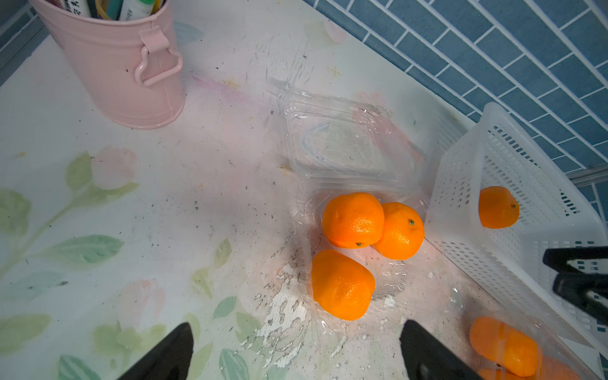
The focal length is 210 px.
> does the tool need to go right to center on the lid @ (x=345, y=143)
(yes/no)
yes
> Relative to the TCP, is the pink cup off to the right? (yes/no)
no
> Given the gripper's current pointing direction, how far ahead of the fingertips is the lid @ (x=345, y=143)?
roughly 29.5 centimetres
> How deep is the pink cup relative to the fingertips, in the gripper's pointing direction?
roughly 13.5 centimetres
